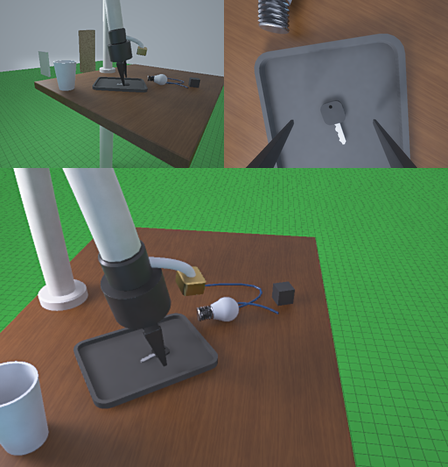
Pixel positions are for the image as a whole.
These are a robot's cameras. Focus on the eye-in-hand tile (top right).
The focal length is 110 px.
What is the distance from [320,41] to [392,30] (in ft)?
0.243

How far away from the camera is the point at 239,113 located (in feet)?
0.491

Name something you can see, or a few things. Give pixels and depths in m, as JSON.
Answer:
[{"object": "tray", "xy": [344, 79], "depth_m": 0.121}, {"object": "key", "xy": [334, 117], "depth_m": 0.124}]

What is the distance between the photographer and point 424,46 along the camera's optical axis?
0.109 meters

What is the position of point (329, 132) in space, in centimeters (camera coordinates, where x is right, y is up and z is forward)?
(-0.8, -5.7, 13.1)

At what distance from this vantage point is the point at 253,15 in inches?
5.10

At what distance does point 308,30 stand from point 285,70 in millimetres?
52

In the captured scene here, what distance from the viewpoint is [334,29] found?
11.9 cm

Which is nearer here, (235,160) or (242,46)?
(242,46)

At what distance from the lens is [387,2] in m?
0.109

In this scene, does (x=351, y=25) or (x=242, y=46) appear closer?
(x=351, y=25)

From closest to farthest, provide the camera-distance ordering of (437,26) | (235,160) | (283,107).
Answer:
(437,26)
(283,107)
(235,160)

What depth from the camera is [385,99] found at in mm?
117

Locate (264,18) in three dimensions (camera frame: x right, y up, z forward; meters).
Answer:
(-0.060, 0.055, 0.093)

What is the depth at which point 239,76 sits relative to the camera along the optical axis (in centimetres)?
14.2

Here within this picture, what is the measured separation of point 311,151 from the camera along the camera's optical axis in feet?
0.452

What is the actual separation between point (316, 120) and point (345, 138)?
4.0 centimetres

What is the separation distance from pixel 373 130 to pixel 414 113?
0.149 feet
